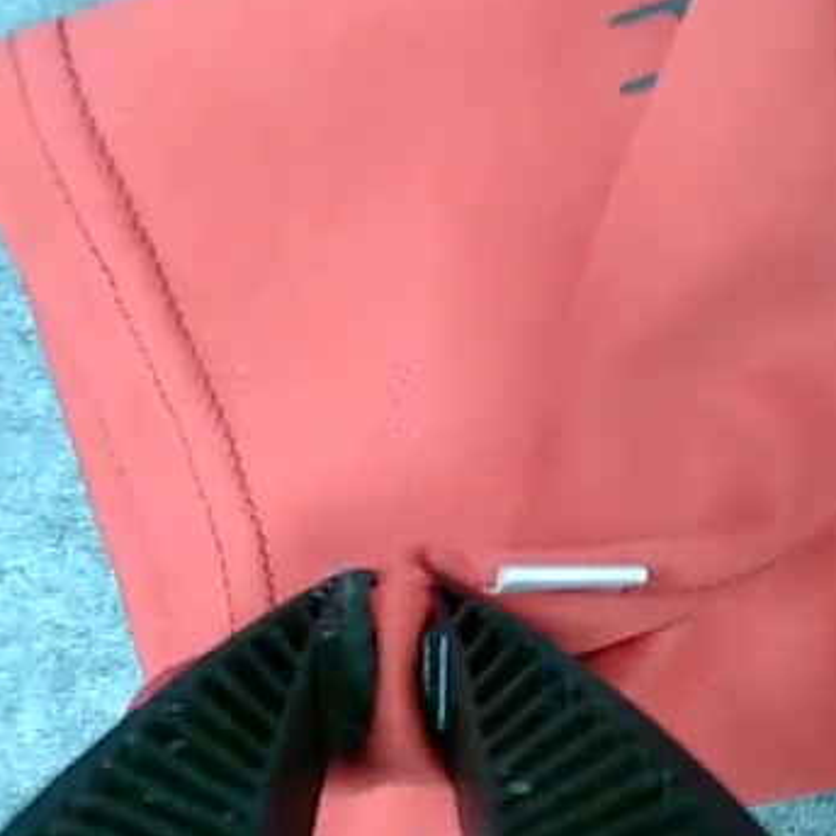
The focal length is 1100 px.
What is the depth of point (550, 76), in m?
0.139
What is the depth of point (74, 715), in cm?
17.9
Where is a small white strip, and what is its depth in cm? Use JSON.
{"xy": [569, 577], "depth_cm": 14.7}
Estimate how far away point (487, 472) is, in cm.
14.9
